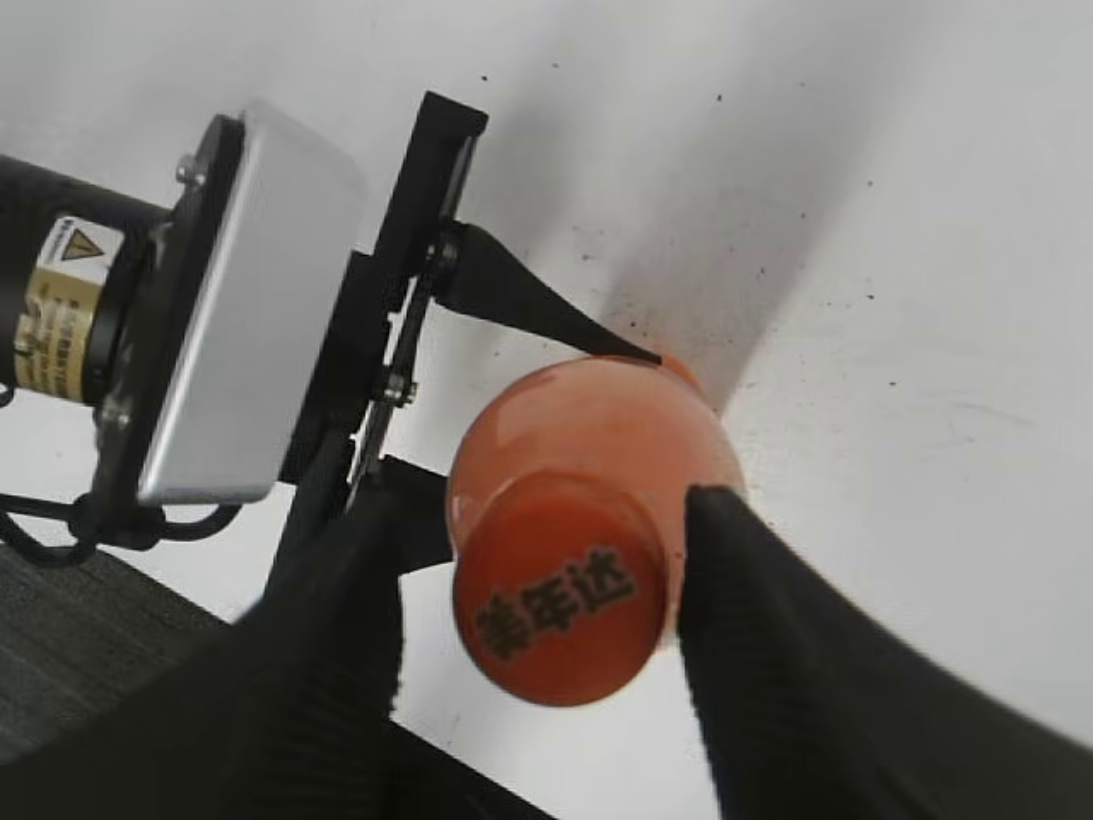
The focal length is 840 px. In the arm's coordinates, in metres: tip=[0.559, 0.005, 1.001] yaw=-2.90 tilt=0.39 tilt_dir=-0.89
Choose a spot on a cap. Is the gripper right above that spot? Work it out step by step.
Cap: at (562, 609)
Spot straight below the gripper: (541, 554)
Gap right in the picture ≈ 0.004 m
Gap up in the picture ≈ -0.004 m
Picture right, in the arm's axes = (cos(yaw), sin(yaw)) = (cos(-2.90), sin(-2.90)) = (-0.971, -0.239)
Picture up, in the arm's axes = (-sin(yaw), cos(yaw)) = (0.239, -0.971)
Move = gap right · picture right + gap up · picture up = 0.004 · (-0.971, -0.239) + (-0.004) · (0.239, -0.971) = (-0.005, 0.003) m
New position = tip + move = (0.559, 0.005) + (-0.005, 0.003) = (0.554, 0.008) m
Distance to move = √((-0.005)² + 0.003²) = 0.006 m
Lined up (within 0.02 m)? 0.006 < 0.02, so yes
